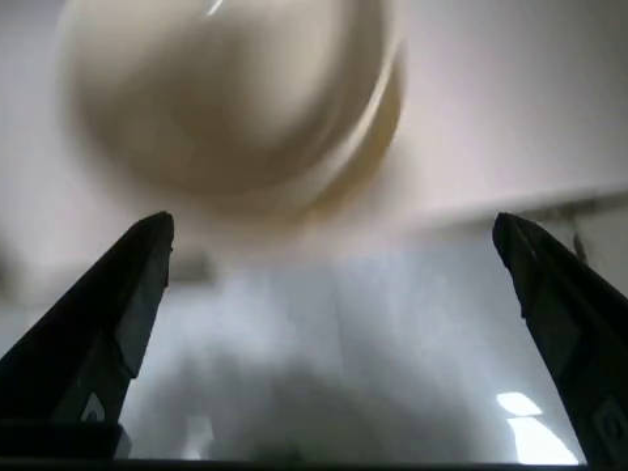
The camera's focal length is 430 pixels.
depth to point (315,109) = 25 cm
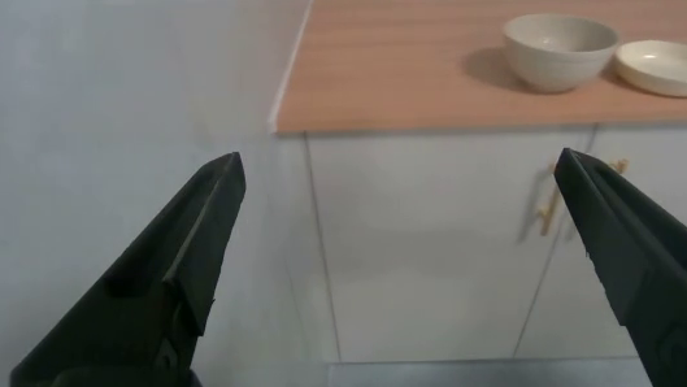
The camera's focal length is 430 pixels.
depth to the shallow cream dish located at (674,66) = 59 cm
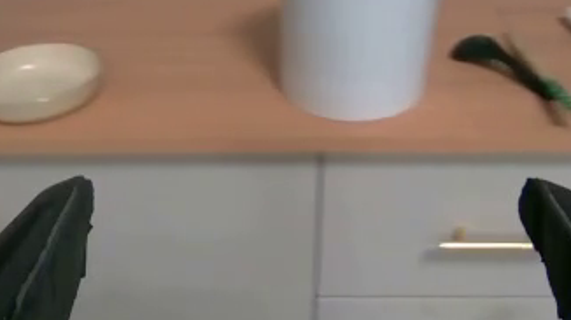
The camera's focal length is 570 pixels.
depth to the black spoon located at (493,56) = 62 cm
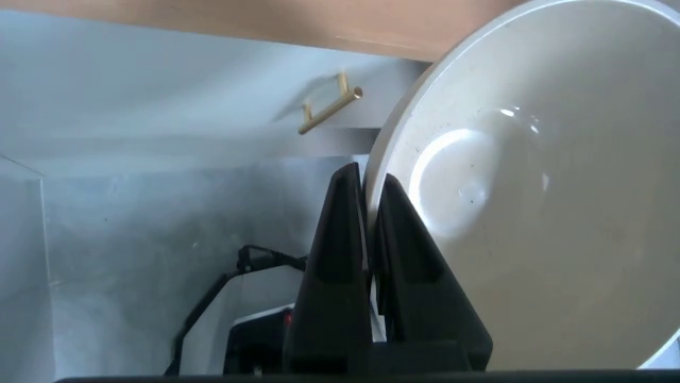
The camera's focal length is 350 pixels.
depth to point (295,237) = 101 cm
